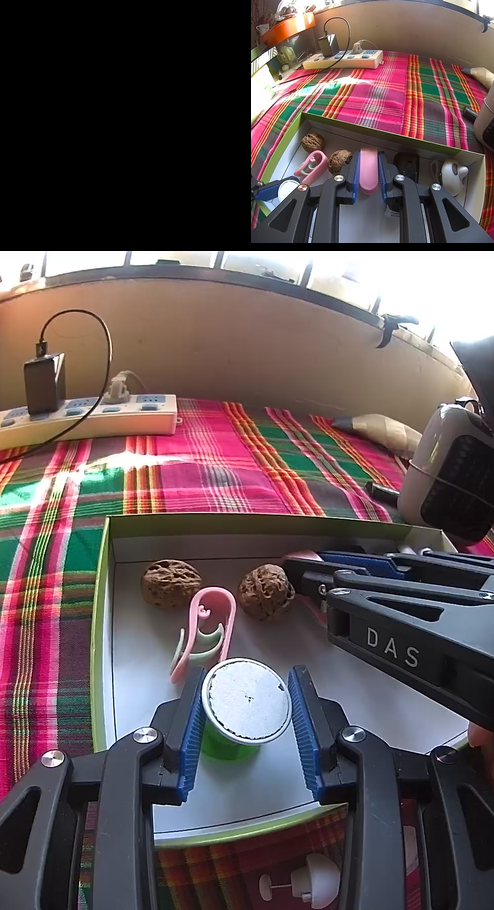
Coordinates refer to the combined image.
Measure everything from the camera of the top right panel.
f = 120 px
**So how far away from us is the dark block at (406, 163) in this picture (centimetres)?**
11 cm or so.

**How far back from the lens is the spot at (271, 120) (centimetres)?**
I'd estimate 20 cm.

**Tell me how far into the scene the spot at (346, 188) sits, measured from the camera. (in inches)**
I'd say 3 in.

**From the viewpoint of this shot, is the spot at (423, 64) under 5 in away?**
No.

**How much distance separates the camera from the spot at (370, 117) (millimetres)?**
Around 176 mm.

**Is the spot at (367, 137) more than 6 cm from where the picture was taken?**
Yes.

